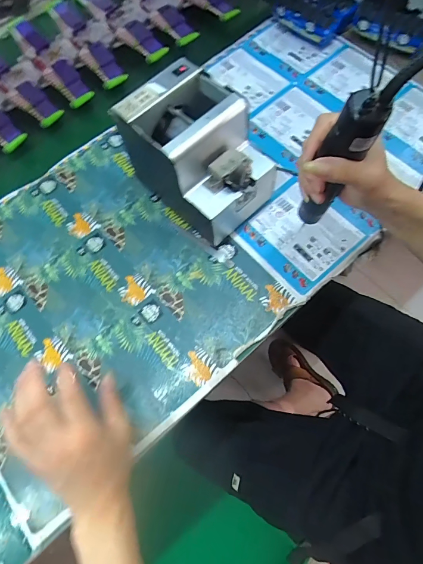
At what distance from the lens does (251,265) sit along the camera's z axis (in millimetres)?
492

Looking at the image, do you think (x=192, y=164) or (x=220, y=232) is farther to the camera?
(x=220, y=232)

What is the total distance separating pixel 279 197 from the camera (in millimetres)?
525

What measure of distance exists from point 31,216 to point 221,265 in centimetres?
32.2

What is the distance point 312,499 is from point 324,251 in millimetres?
386

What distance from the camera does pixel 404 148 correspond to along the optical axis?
0.536 meters

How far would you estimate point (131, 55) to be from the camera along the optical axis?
2.189ft

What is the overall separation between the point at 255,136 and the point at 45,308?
0.432 m

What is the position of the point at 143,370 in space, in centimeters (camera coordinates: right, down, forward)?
(-9.0, 11.7, 45.1)

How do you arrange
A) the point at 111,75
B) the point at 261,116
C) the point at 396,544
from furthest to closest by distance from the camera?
1. the point at 111,75
2. the point at 261,116
3. the point at 396,544

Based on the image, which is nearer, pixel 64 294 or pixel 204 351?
pixel 204 351

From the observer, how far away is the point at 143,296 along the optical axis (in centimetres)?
48.7

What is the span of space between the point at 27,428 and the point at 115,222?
1.035ft

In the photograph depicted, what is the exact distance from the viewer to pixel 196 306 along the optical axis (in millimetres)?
475

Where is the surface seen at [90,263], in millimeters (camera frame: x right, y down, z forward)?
(-181, -27, 512)

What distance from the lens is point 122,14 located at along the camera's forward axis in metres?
0.720

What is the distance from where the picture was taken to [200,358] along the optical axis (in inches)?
17.67

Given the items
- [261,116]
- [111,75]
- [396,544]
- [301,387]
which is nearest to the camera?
[396,544]

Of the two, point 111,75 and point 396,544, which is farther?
point 111,75

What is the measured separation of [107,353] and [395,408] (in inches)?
16.66

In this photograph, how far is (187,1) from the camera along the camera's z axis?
716 millimetres

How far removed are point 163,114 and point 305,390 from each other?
2.748 ft

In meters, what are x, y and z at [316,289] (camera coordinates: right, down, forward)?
(0.145, 0.010, 0.470)
